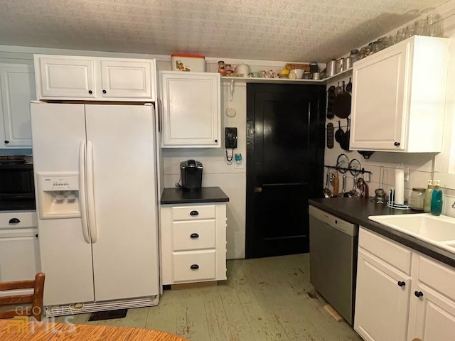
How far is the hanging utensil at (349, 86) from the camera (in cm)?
273.8
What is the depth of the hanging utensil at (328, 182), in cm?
313.9
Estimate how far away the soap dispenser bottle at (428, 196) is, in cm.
188.1
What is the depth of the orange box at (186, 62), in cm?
276.0
